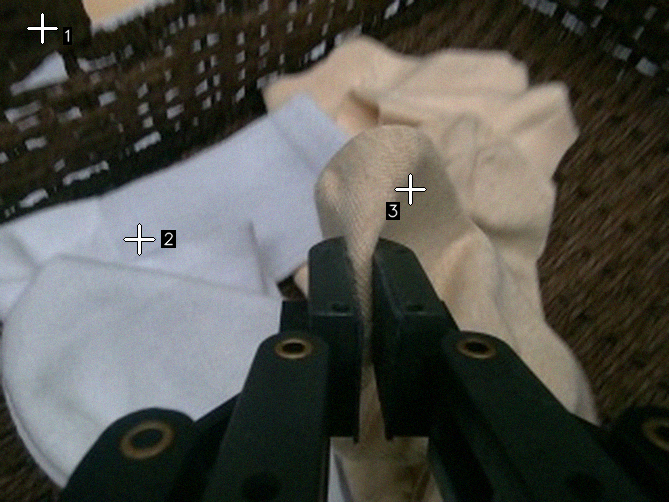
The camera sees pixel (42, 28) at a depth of 13.5 centimeters.
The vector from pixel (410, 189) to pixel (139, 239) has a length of 11.3 centimeters.
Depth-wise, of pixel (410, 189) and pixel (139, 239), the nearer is pixel (410, 189).
